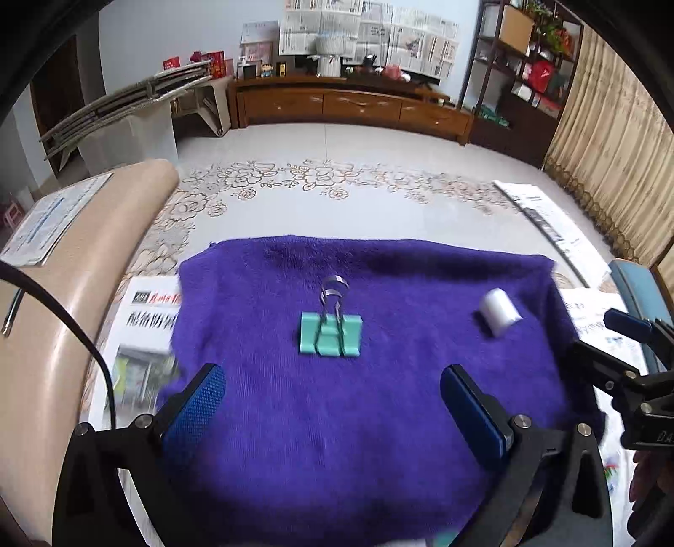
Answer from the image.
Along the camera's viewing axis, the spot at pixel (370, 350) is 18 centimetres out.
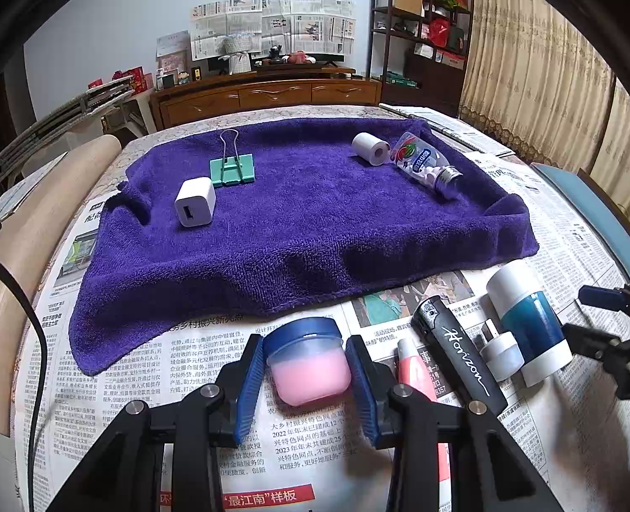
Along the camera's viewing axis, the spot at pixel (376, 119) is 29 centimetres out.
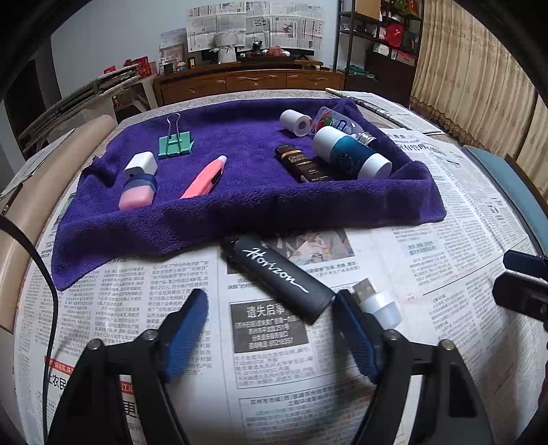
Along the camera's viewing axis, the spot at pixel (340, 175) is 18 centimetres out.
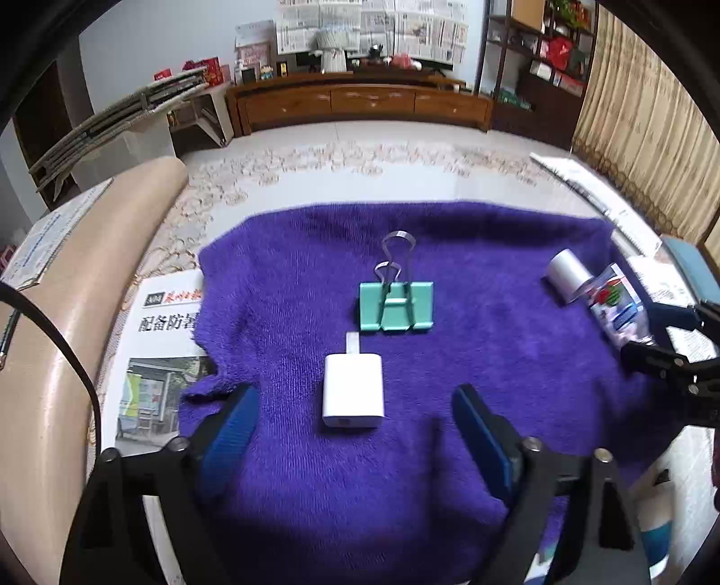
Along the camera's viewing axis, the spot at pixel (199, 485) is 6 centimetres out.
